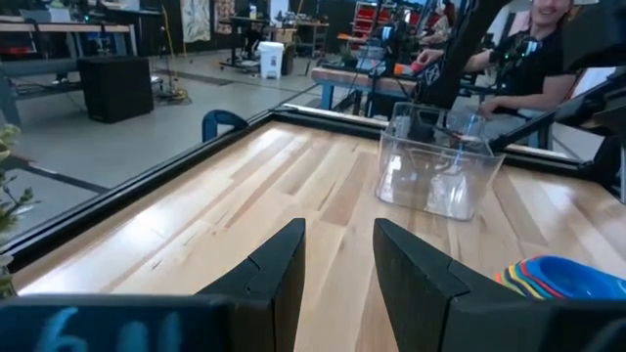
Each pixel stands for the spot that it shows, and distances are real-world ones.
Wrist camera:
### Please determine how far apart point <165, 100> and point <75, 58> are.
94.3 centimeters

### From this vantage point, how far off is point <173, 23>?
408.9 centimeters

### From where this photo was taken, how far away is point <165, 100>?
372.6 centimeters

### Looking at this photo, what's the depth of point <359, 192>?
51.0 centimeters

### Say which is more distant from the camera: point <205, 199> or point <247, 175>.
Point <247, 175>

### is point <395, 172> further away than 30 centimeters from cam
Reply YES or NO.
YES

